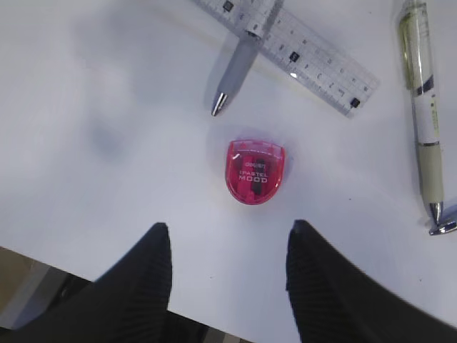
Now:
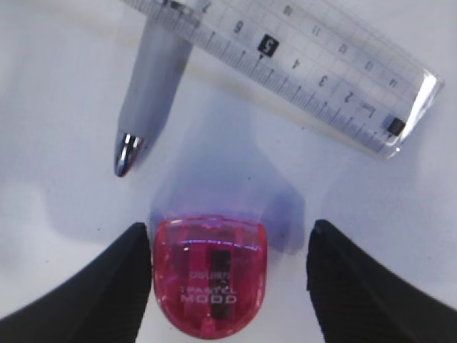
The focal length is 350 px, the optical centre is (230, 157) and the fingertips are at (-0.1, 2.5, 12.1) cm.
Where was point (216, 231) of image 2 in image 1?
[259, 146]
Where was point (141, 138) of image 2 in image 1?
[227, 96]
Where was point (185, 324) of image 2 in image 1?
[238, 194]
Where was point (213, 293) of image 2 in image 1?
[255, 175]
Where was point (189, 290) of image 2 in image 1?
[243, 173]
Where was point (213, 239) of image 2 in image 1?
[257, 150]
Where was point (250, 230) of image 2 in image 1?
[277, 148]
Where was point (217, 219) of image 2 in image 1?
[260, 141]
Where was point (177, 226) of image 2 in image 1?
[239, 143]
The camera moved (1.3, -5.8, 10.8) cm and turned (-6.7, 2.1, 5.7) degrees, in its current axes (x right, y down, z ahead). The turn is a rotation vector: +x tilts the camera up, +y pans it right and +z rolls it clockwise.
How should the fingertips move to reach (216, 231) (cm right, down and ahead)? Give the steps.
In image 1: (259, 146)
Lens distortion: small
Corrected for the turn = (259, 146) rotated by (6.7, -2.1, -5.7) degrees = (243, 103)
Shift in y = 103 - 231 = -128 px
Pixels from centre = 103 - 157 = -54 px
Depth = (focal length · move down - pixels from centre · move ahead) / shift = (350 · (-5.8) - (-54) · 10.8) / (-128) = (-2030 - (-583.2)) / (-128) = -1446.8 / (-128) = 11.3 cm
Right of the camera = (x - centre x) · depth / focal length = (216 - 230) · 11.3 / 350 = -0.5 cm
Down from the camera = (y - centre y) · depth / focal length = (231 - 157) · 11.3 / 350 = 2.4 cm
From the fingertips = (right, down, depth) - fingertips = (-0.5, 2.4, 11.3) - (-0.1, 2.5, 12.1) = (-0.4, -0.1, -0.8) cm
Between the fingers? yes
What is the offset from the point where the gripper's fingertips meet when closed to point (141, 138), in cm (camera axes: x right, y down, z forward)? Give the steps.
In image 1: (227, 96)
Lens distortion: small
Corrected for the turn = (227, 96) rotated by (6.7, -2.1, -5.7) degrees = (206, 54)
Shift in y = 54 - 138 = -84 px
Pixels from centre = 54 - 157 = -103 px
Depth = (focal length · move down - pixels from centre · move ahead) / shift = (350 · (-5.8) - (-103) · 10.8) / (-84) = (-2030 - (-1112.4)) / (-84) = -917.6 / (-84) = 10.9 cm
Right of the camera = (x - centre x) · depth / focal length = (141 - 230) · 10.9 / 350 = -2.8 cm
Down from the camera = (y - centre y) · depth / focal length = (138 - 157) · 10.9 / 350 = -0.6 cm
From the fingertips = (right, down, depth) - fingertips = (-2.8, -0.6, 10.9) - (-0.1, 2.5, 12.1) = (-2.7, -3.1, -1.2) cm
Between the fingers? no
